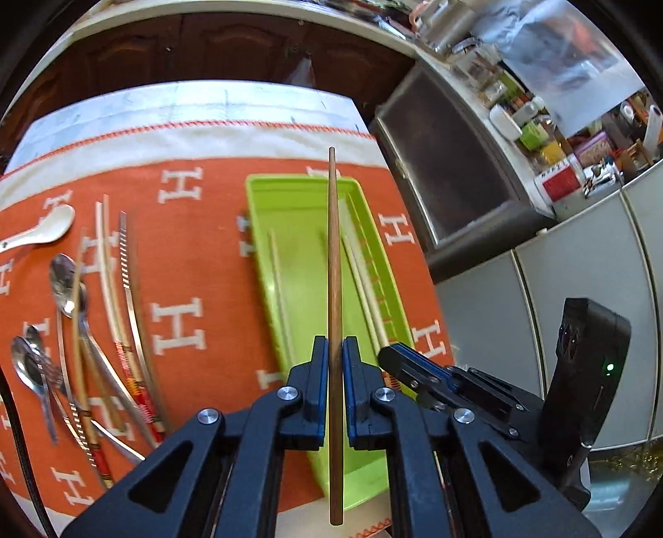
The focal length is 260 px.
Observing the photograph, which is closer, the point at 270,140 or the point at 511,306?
the point at 270,140

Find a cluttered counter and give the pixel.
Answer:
(560, 137)

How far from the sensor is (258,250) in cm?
18.9

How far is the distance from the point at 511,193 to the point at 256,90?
0.568 metres

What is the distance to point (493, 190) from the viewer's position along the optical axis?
1.637ft

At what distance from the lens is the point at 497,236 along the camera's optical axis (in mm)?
537

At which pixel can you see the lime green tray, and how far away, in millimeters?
[307, 203], 264 millimeters

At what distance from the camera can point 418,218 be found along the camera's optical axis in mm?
727

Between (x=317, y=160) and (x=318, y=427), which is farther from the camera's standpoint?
(x=317, y=160)

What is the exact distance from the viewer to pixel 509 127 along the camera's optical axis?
1.486ft

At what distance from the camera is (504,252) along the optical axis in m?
0.569

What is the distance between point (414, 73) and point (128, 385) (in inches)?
39.78

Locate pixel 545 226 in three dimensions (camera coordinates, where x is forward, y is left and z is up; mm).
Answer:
(458, -539, 138)

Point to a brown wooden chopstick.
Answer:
(334, 257)

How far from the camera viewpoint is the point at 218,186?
0.243 meters

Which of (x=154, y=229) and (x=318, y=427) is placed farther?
(x=154, y=229)

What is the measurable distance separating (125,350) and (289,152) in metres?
0.288

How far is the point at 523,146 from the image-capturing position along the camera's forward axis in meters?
0.529

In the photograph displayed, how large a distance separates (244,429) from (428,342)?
0.266 meters

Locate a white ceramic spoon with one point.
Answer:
[42,234]

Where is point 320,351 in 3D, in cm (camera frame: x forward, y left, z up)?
(10.6, 0.4, -3.0)
